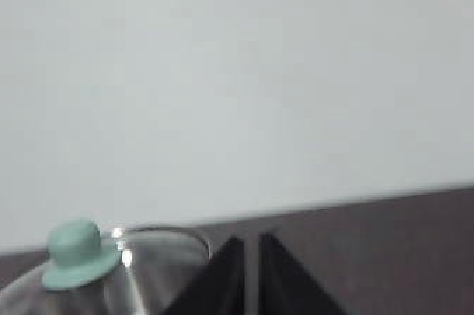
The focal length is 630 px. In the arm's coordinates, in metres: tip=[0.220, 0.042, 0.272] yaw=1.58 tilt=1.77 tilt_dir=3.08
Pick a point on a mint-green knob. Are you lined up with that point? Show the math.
Mint-green knob: at (83, 258)
Where the gripper would land if lowered straight down: below the image
Offset right in the image ≈ -0.124 m
Offset up in the image ≈ 0.247 m
Image right, in the arm's axes = (cos(yaw), sin(yaw)) = (cos(1.58), sin(1.58)) = (-0.009, 1.000)
Image up, in the arm's axes = (-sin(yaw), cos(yaw)) = (-1.000, -0.009)
Move = offset right × image right + offset up × image up = -0.124 × (-0.009, 1.000) + 0.247 × (-1.000, -0.009) = (-0.246, -0.126) m
New position = tip + move = (0.220, 0.042) + (-0.246, -0.126) = (-0.026, -0.084) m
Length of the move = √((-0.246)² + (-0.126)²) = 0.276 m
Lined up (within 0.02 m)? 0.276 ≥ 0.02, so no
